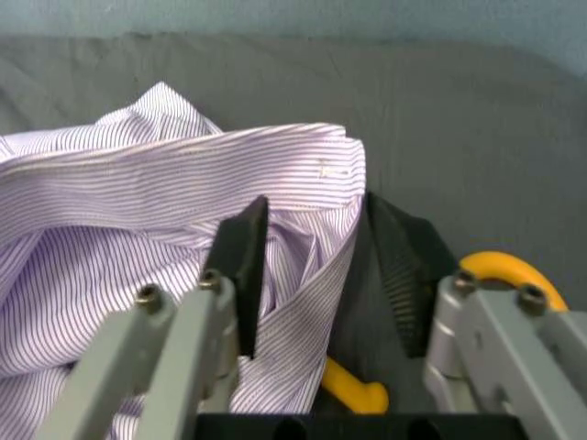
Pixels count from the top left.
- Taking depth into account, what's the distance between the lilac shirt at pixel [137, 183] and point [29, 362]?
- 8.7 cm
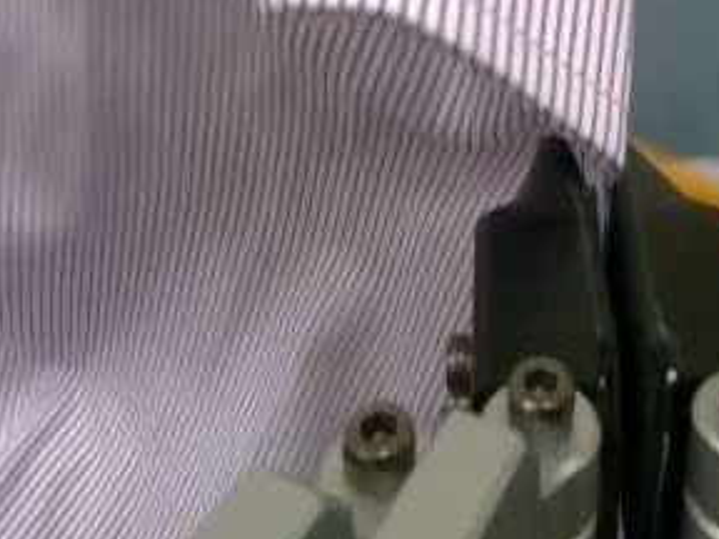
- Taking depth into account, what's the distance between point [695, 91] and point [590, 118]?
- 62.9 cm
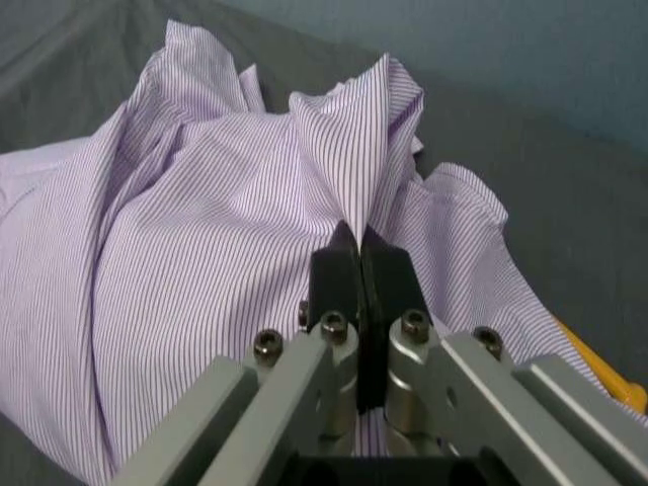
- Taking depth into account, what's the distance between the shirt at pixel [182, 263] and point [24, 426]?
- 9.4 cm
